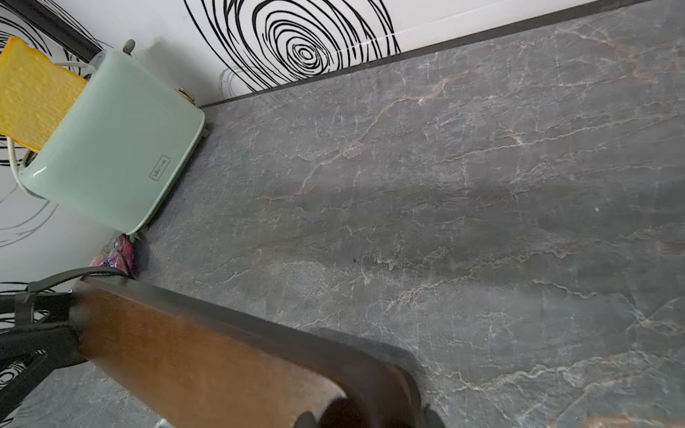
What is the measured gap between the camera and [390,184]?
0.332 metres

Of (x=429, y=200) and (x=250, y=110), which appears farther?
(x=250, y=110)

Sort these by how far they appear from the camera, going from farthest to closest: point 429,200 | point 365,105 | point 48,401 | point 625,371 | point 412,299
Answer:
point 48,401 > point 365,105 > point 429,200 > point 412,299 > point 625,371

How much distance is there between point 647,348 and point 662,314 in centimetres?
1.9

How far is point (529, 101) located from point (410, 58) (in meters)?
0.160

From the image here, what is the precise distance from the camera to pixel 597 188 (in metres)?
0.222

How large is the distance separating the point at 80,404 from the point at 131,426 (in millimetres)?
141

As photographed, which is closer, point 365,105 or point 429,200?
point 429,200

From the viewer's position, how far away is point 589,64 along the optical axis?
10.39 inches

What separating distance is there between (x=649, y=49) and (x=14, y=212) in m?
0.890

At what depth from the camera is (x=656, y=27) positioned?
0.803 feet

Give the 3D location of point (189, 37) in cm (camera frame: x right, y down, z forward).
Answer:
(-23.7, -25.9, 58.4)

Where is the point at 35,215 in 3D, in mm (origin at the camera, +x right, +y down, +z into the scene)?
(-543, 4, 668)

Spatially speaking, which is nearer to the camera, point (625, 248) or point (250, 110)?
point (625, 248)

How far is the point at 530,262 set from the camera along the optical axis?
0.745 feet

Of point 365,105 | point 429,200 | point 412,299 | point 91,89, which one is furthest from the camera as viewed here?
point 91,89

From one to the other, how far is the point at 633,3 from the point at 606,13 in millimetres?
18

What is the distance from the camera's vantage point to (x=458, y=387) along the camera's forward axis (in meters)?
0.220

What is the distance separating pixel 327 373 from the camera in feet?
0.314

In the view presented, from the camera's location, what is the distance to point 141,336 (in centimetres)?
16.7

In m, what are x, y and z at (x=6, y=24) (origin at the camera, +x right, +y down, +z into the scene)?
(-0.554, -0.292, 0.638)

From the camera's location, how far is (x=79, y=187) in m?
0.524

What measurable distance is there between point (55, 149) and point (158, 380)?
0.477 meters
